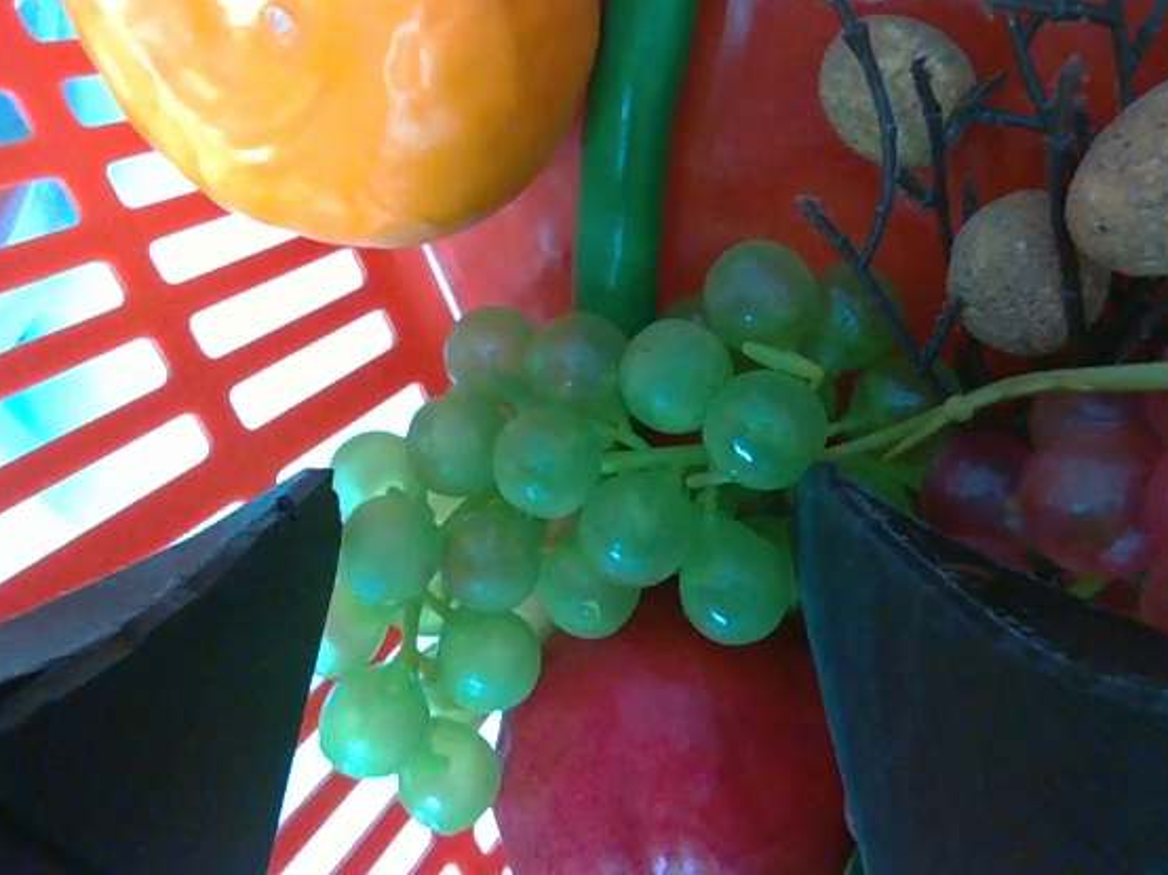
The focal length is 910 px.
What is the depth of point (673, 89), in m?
0.15
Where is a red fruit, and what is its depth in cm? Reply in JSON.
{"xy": [667, 743], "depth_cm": 15.0}
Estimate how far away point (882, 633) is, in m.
0.10
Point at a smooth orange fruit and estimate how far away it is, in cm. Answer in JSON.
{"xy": [338, 11], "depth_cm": 12.1}
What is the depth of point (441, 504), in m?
0.15
